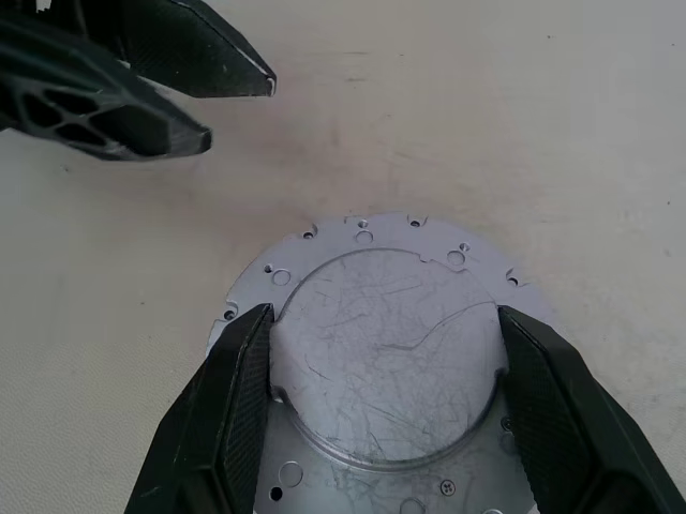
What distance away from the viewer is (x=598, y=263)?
152 mm

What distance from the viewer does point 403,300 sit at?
103mm

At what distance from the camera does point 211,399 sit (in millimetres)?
71

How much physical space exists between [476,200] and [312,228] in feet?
0.255

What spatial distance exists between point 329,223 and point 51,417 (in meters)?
0.101

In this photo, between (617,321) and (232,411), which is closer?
(232,411)

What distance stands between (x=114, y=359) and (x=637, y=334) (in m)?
0.169

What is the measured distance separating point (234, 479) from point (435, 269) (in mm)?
67

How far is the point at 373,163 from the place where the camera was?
17.9 cm

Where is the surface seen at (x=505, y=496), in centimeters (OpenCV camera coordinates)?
(3.3, 4.9, 8.3)

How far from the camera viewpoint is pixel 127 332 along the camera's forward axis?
13.8 cm

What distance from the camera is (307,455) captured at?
3.44 inches

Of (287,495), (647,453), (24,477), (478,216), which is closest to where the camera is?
(647,453)

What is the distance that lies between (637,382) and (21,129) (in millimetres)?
176

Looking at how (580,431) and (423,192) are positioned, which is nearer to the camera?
(580,431)

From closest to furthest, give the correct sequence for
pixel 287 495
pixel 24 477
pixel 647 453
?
pixel 647 453, pixel 287 495, pixel 24 477

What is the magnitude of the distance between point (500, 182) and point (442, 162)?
25 millimetres

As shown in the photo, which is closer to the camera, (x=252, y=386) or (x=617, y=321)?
(x=252, y=386)

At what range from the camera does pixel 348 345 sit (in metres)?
0.097

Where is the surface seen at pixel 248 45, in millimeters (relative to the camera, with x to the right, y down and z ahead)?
(-25, -59, 120)

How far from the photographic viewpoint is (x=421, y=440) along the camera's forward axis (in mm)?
85

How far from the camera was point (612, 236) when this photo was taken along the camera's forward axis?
0.158 m

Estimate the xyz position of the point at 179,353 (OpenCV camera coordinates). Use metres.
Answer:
(-0.050, 0.032, 0.134)
